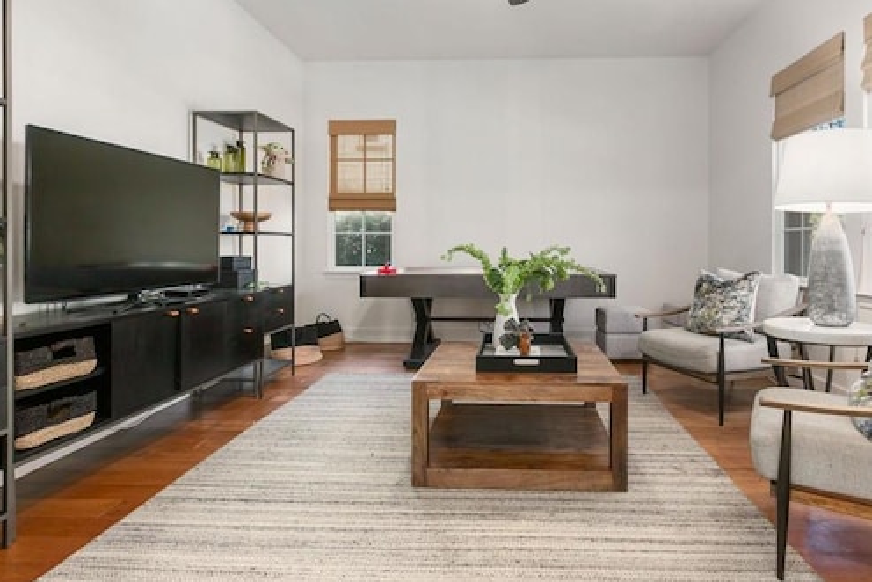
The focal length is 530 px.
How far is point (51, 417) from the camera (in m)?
2.035
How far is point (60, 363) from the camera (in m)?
2.037
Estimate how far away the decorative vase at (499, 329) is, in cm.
258.0
